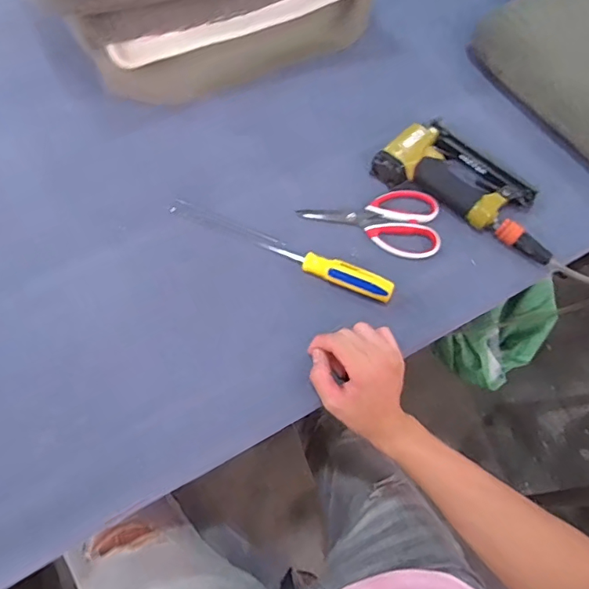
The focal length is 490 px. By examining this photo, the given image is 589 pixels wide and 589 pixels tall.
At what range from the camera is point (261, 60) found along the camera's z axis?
75.3cm

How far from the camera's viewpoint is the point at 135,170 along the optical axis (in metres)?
0.647

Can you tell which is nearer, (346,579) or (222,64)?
(346,579)

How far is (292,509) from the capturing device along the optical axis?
3.738 ft

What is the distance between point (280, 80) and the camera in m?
0.759

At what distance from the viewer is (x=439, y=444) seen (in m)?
0.530

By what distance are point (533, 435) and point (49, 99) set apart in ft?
4.297

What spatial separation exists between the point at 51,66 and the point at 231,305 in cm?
47.1

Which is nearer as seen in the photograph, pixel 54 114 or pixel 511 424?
pixel 54 114

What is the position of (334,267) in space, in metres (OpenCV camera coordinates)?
(0.047, -0.032, 0.587)

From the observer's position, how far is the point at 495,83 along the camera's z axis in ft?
2.462

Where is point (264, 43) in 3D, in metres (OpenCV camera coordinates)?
(-0.045, -0.380, 0.743)

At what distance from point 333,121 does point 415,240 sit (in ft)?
0.740

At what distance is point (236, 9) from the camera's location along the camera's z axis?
70.0 centimetres

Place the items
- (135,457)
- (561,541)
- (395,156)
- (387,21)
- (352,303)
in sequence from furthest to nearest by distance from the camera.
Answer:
1. (387,21)
2. (395,156)
3. (352,303)
4. (135,457)
5. (561,541)

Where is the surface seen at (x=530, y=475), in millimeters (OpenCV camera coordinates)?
(606, 465, 1265)

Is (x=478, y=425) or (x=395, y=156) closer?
(x=395, y=156)

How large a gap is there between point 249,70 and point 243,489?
898 millimetres

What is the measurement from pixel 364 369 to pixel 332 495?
0.313 metres

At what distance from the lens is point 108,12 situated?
632mm

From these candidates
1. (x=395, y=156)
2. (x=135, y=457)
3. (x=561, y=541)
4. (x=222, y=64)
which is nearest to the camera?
(x=561, y=541)

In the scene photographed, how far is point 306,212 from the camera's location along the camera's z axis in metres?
0.643

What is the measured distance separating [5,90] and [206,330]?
466 mm
